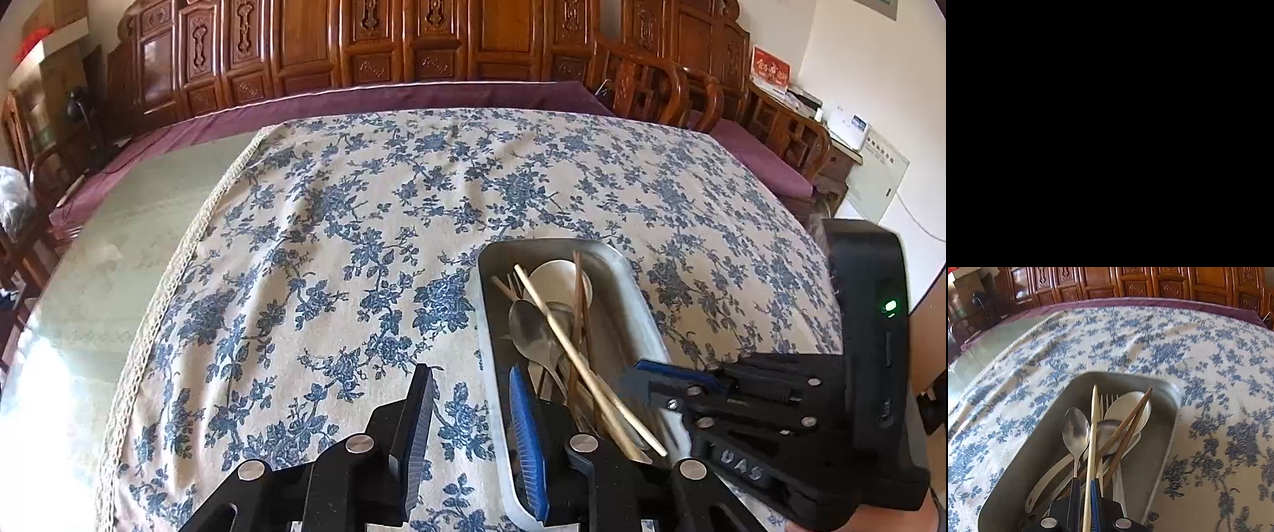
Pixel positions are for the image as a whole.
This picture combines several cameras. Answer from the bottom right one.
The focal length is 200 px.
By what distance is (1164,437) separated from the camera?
0.21 meters

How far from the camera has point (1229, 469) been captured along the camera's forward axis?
170 millimetres

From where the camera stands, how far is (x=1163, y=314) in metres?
0.50

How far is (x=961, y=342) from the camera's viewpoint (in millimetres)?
1261

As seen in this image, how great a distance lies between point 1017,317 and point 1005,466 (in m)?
1.51

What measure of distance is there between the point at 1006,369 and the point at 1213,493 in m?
0.45

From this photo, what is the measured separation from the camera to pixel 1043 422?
183 millimetres

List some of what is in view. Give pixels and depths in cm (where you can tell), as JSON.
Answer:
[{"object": "metal tray", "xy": [1165, 441]}, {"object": "white ladle", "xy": [1127, 408], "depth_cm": 21.1}, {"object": "fork", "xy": [1102, 407], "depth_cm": 22.8}, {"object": "pale chopstick", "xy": [1092, 444], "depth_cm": 16.7}, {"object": "steel spoon", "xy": [1076, 431], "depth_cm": 18.2}]

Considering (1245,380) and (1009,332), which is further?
(1009,332)

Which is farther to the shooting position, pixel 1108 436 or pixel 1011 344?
pixel 1011 344

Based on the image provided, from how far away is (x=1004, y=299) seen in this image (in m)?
1.50

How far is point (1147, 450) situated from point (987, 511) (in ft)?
0.55

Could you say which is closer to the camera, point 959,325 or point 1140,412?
point 1140,412

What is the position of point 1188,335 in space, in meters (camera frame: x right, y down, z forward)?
(0.169, -0.143, 0.390)

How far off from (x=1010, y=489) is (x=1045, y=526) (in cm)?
10.6

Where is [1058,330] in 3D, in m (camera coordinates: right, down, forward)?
(-0.142, -0.201, 0.522)

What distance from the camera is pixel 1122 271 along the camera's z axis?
1068 mm

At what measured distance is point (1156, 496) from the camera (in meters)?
0.16
